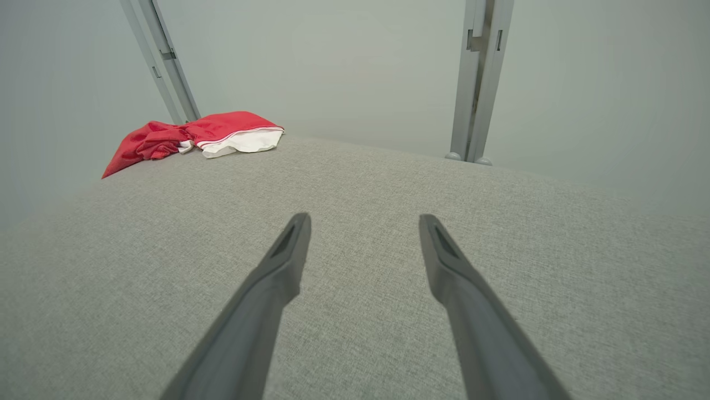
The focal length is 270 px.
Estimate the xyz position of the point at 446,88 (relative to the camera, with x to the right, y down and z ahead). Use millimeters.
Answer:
(207, -244, 603)

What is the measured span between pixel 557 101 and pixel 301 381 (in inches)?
24.76

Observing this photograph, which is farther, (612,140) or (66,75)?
(66,75)

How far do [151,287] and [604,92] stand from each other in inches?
28.60

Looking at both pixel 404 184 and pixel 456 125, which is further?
pixel 456 125

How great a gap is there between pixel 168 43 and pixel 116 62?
209 mm

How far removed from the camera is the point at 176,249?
27.3cm

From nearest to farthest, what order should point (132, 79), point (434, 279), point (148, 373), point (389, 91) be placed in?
point (434, 279) → point (148, 373) → point (389, 91) → point (132, 79)

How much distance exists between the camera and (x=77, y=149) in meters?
0.743

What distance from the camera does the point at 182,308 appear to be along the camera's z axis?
0.712 feet

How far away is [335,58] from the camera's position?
2.254ft

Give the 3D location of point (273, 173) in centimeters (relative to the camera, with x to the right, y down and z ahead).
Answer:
(-10.8, -3.4, 37.6)

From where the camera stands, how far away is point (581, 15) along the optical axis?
0.433 metres

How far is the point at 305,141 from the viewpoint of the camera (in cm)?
49.8

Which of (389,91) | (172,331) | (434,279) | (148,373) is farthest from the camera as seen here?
(389,91)

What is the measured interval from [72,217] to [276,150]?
0.289 metres

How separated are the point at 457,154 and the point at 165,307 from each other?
0.643 meters

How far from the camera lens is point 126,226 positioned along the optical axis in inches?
12.43

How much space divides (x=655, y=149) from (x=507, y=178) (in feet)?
1.316

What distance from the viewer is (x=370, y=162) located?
38.7 centimetres

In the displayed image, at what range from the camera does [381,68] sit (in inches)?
25.45

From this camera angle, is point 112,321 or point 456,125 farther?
point 456,125

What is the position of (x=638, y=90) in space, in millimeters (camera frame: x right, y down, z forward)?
(496, -188, 447)
